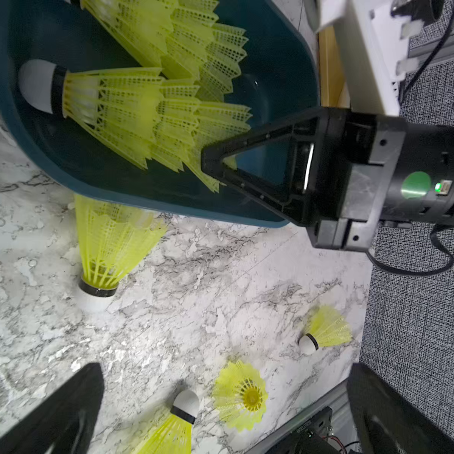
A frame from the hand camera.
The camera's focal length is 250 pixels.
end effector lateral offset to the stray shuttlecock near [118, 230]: left by 62 mm
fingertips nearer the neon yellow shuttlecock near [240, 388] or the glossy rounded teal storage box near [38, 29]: the glossy rounded teal storage box
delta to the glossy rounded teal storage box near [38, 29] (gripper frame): left by 112 mm, up by 122 mm, forward by 130 mm
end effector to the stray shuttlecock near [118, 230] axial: 76 mm
